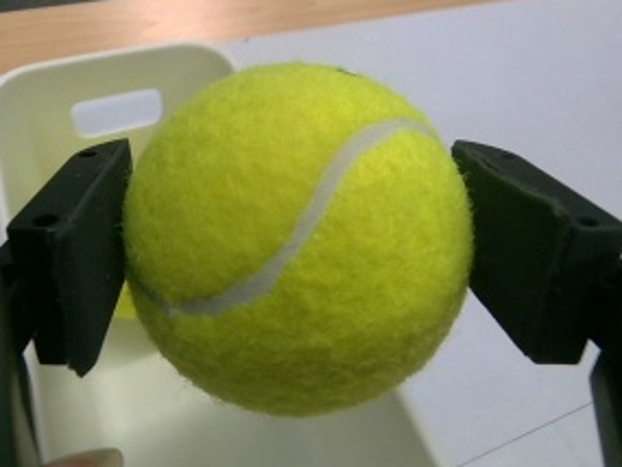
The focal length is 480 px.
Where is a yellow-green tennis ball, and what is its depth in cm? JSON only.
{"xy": [300, 219], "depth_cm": 7.5}
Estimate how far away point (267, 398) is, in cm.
8.4
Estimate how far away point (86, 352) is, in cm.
8.3
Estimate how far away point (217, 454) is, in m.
0.201
